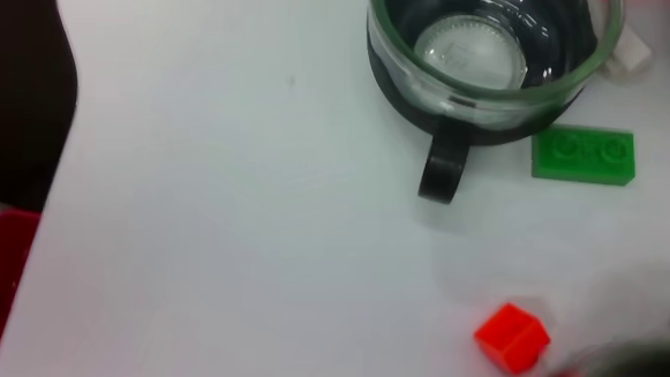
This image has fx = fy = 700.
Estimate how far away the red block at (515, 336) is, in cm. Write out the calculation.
Actual size ≈ 1.9 cm
Edge pixels: (491, 361), (535, 317)
Size in the image = √((535 − 491)² + (361 − 317)²) = 62 px
Depth = focal length × actual size / size in the image = 700 × 1.9 / 62 = 21.5 cm
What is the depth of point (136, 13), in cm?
26.4
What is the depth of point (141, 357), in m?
0.220
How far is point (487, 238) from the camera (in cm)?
23.6
